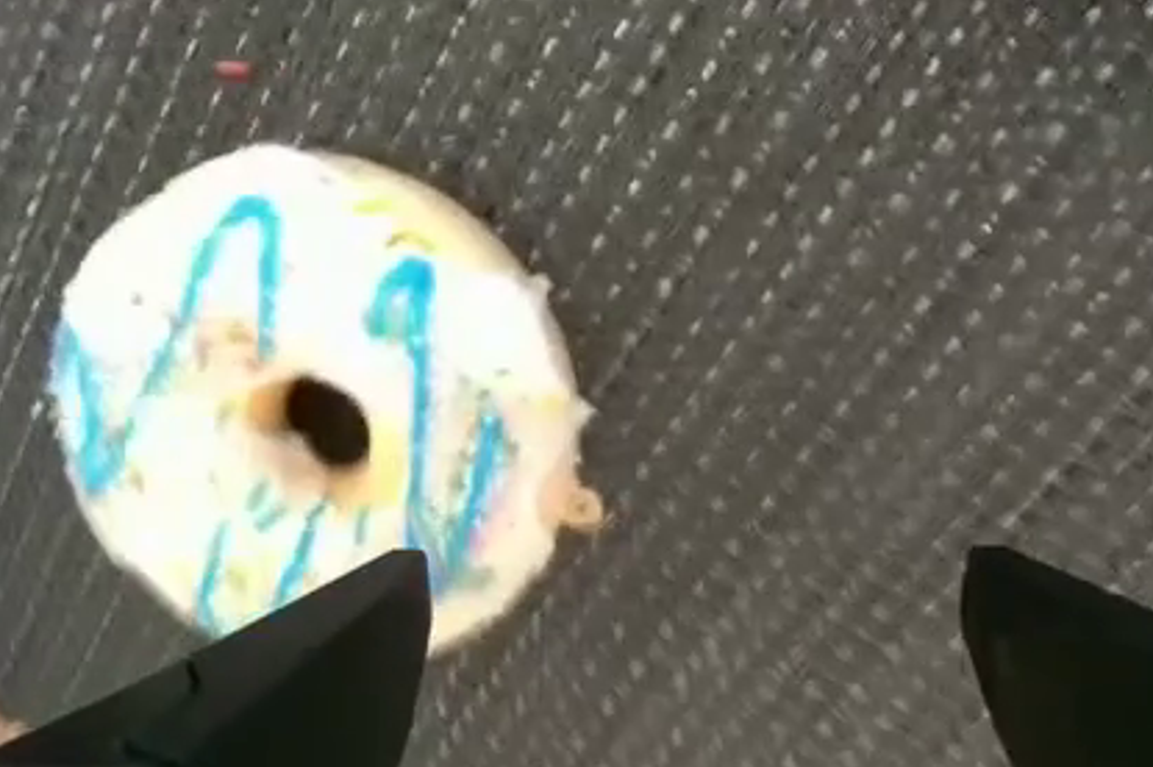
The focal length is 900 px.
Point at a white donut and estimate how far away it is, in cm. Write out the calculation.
Pixel: (301, 318)
Opposite edges: (51, 378), (586, 412)
Apparent size = sqrt((586 - 51)^2 + (412 - 378)^2) = 536 px
Real size: about 8.2 cm
Distance from the camera = focal length * real size / apparent size = 900 * 8.2 / 536 = 13.8 cm
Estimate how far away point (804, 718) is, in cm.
16.9
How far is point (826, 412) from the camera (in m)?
0.15
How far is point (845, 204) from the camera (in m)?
0.14
